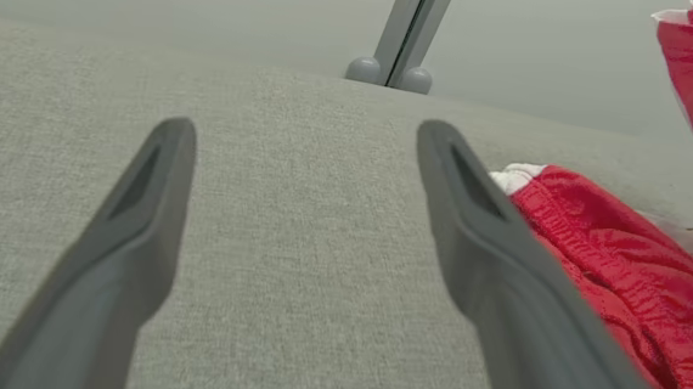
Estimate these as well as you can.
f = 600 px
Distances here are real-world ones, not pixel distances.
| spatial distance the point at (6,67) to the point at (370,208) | 21.0 cm |
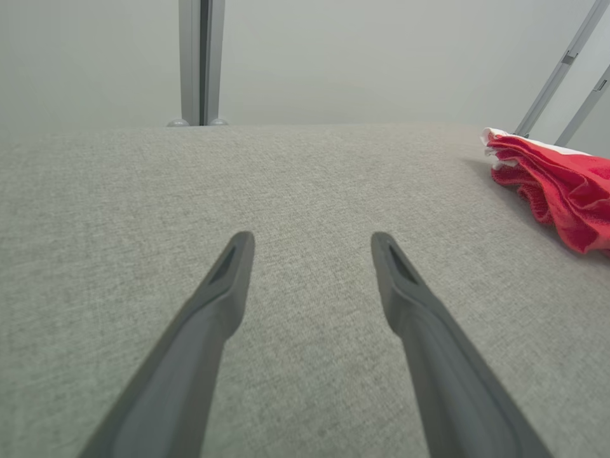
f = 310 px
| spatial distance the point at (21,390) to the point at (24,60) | 48.3 cm |
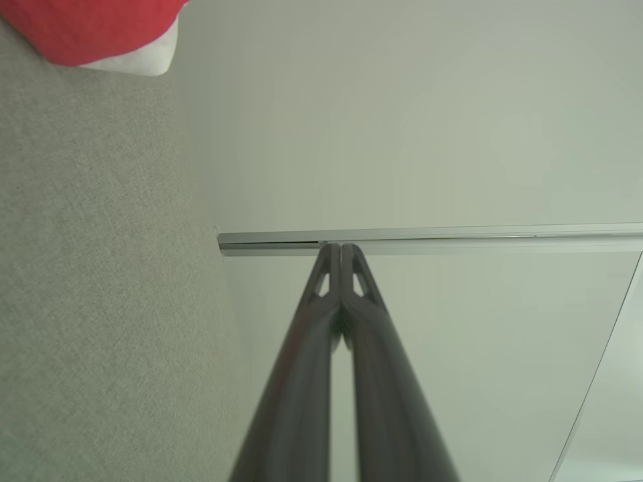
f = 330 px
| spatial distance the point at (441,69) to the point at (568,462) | 116.5 cm |
